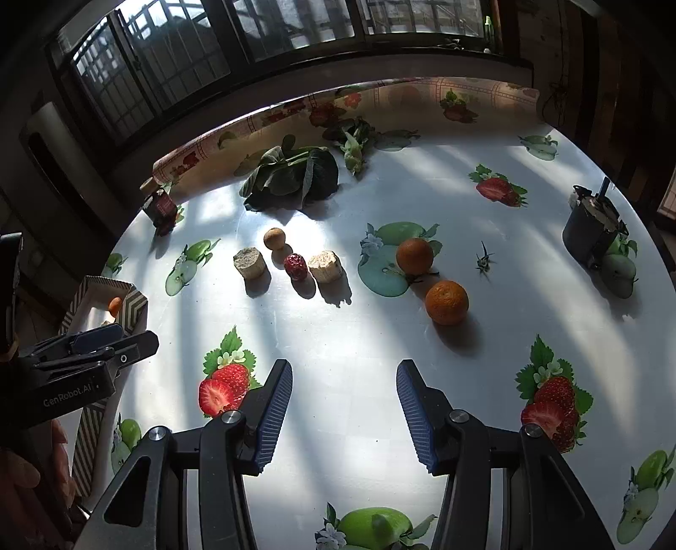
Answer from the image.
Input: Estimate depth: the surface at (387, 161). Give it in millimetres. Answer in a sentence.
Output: Looking through the camera, the surface at (387, 161) is about 326 millimetres away.
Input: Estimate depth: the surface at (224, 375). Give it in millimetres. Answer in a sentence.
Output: Looking through the camera, the surface at (224, 375) is about 209 millimetres away.
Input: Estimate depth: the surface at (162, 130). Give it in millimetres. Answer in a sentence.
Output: Looking through the camera, the surface at (162, 130) is about 1009 millimetres away.
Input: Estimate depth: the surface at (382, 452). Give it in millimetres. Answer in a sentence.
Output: Looking through the camera, the surface at (382, 452) is about 153 millimetres away.
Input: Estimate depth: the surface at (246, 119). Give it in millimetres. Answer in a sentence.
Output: Looking through the camera, the surface at (246, 119) is about 381 millimetres away.
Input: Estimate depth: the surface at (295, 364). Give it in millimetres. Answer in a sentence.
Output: Looking through the camera, the surface at (295, 364) is about 201 millimetres away.
